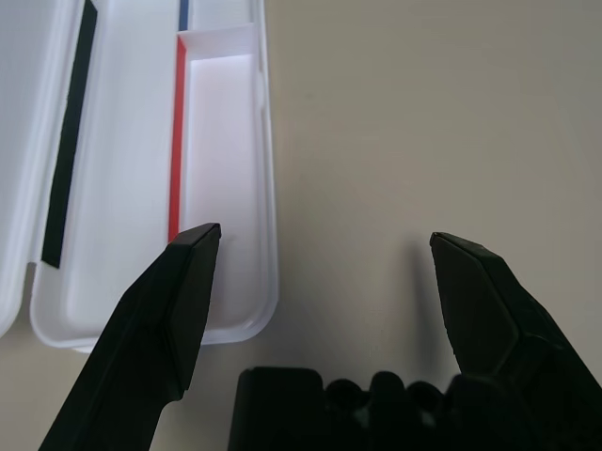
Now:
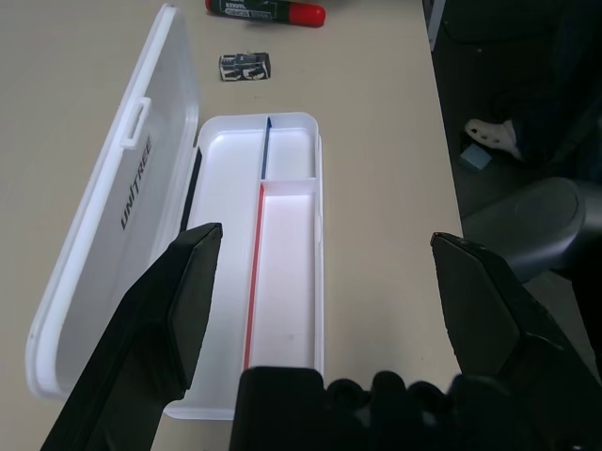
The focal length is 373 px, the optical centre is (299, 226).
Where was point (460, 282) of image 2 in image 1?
on the gripper
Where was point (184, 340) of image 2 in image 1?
on the gripper
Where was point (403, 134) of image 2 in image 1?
out of view
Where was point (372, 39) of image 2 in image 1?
out of view
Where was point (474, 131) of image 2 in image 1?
out of view
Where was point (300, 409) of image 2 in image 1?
on the gripper
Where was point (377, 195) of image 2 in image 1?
[559, 176]
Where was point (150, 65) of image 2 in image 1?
out of view
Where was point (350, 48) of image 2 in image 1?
out of view
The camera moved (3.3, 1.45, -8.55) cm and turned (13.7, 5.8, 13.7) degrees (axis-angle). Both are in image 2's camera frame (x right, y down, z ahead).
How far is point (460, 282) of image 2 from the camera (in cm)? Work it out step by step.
Match in image 1: it moves with the camera, so can't triangulate
Depth: about 10.1 cm
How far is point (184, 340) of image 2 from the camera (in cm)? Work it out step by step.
Match in image 1: it moves with the camera, so can't triangulate
Depth: about 8.7 cm
